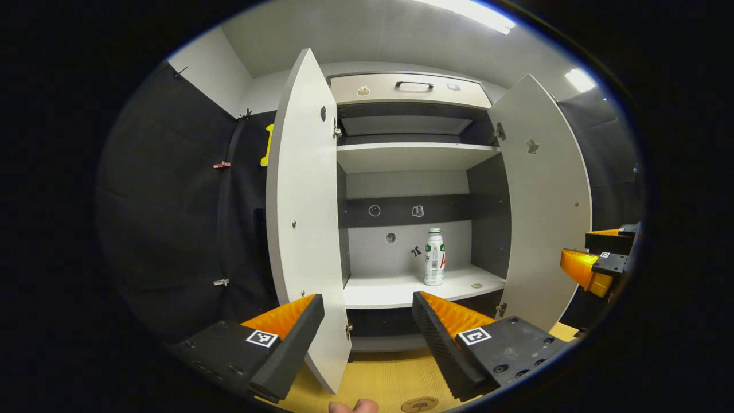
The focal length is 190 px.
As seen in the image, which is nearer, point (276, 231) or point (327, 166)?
point (276, 231)

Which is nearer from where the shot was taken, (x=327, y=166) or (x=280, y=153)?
(x=280, y=153)

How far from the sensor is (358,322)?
1.909ft

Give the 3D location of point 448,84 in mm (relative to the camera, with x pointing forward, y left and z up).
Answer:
(429, -275, 472)

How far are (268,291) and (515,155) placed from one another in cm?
126.3

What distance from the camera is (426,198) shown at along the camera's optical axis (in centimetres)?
68.7

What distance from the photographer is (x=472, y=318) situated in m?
0.080

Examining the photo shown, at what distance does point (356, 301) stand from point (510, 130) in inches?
26.77

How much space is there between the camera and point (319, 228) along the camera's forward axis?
291 millimetres

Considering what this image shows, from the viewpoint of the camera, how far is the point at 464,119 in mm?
506

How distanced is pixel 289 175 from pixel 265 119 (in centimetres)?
111.1

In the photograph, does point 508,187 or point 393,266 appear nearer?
point 508,187

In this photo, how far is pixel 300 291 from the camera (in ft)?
0.615

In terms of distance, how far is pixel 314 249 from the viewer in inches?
10.19

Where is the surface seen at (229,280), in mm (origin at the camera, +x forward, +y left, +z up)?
(736, 758, -447)

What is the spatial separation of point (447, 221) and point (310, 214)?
1.927 ft

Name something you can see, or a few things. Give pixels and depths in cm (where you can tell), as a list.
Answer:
- white two-door cabinet (409,158): 54.1 cm
- upright plastic bottle (434,264): 50.3 cm
- wooden worktop (378,378)
- round coaster (420,405)

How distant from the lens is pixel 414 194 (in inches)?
27.18
